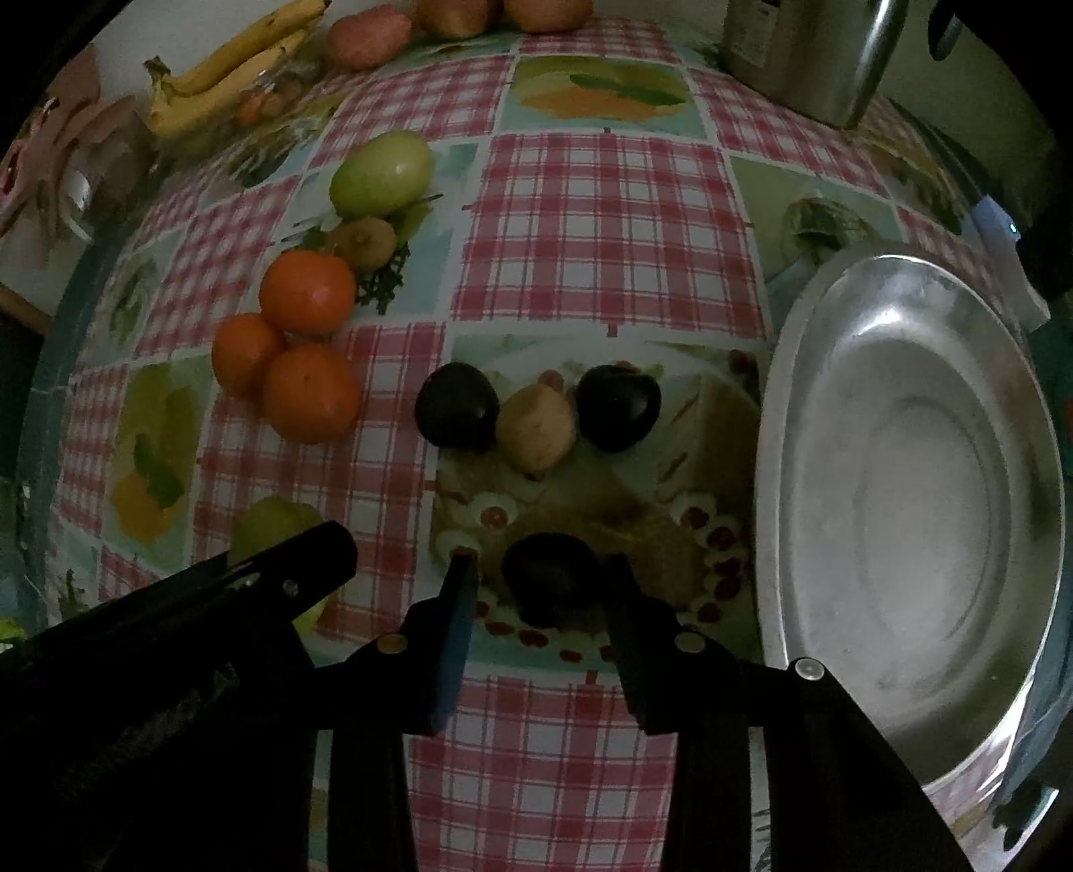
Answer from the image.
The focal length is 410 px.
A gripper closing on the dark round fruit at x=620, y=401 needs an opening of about 2.5cm.
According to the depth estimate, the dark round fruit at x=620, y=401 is 11.6cm from the camera.
